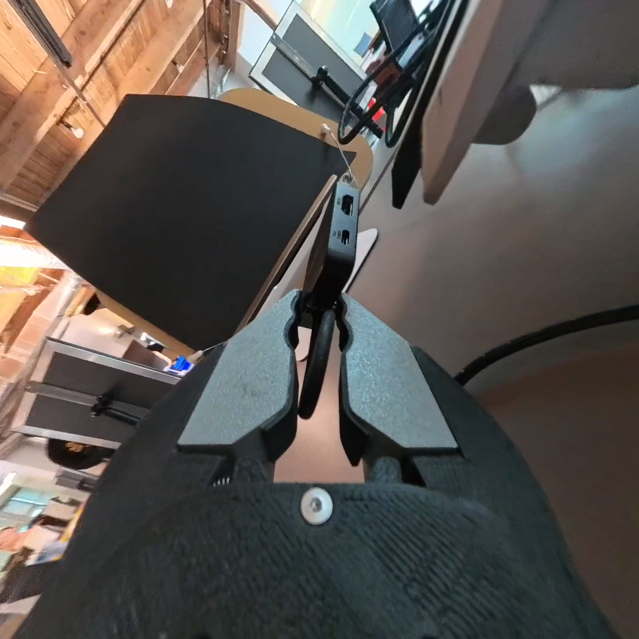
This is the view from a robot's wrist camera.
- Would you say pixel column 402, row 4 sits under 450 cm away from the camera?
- Yes
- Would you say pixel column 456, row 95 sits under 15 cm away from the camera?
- Yes
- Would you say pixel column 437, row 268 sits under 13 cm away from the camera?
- No
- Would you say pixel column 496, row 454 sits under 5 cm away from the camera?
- No
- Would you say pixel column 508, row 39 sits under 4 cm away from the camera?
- No
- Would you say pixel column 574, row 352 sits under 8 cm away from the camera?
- No
